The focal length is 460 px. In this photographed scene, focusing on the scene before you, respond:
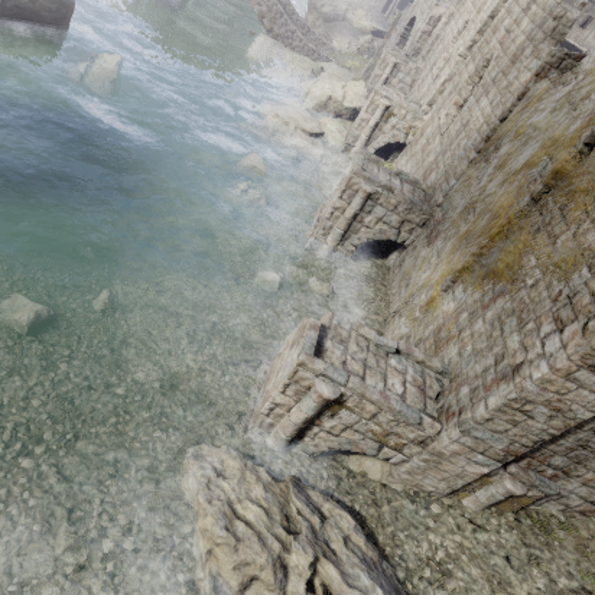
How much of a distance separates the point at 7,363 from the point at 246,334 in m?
6.38

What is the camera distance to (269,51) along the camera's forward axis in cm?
3571

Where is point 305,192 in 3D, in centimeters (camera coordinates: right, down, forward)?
(27, -496, 2197)

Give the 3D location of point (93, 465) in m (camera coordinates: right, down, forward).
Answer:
(-4.33, 3.54, 9.37)

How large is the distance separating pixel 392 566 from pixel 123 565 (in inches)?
209

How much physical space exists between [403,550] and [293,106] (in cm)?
2532

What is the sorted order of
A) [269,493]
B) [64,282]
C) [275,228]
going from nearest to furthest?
[269,493], [64,282], [275,228]

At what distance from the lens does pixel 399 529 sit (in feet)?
33.6

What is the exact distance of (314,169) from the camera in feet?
78.6

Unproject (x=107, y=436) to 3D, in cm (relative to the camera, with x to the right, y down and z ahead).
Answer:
(-427, 310, 996)

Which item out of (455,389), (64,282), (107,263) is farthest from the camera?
(107,263)

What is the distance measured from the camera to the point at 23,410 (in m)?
9.67

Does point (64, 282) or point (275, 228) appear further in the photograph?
point (275, 228)

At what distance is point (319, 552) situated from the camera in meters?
8.53

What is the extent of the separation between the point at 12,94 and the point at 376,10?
53950 millimetres

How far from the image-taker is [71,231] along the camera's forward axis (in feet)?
48.5

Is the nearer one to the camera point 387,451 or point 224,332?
point 387,451

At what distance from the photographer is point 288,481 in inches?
392

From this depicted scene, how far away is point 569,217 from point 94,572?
1148 cm

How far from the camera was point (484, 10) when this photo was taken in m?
23.8

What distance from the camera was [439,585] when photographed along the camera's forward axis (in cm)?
947

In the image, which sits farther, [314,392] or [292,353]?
[292,353]

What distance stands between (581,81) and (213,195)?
13.0 m
